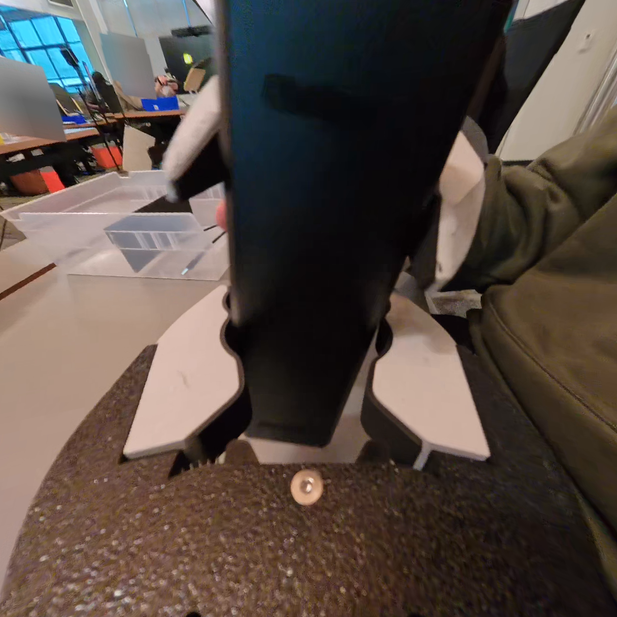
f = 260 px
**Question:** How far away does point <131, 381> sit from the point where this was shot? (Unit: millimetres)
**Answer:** 74 millimetres

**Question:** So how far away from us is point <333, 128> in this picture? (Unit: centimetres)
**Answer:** 5.3 centimetres

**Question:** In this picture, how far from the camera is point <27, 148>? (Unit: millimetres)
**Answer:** 1374 millimetres

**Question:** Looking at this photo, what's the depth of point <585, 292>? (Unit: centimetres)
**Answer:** 21.4 centimetres

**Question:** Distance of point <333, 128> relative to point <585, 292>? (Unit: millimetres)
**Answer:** 275 millimetres

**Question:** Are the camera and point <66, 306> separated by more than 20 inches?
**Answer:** No

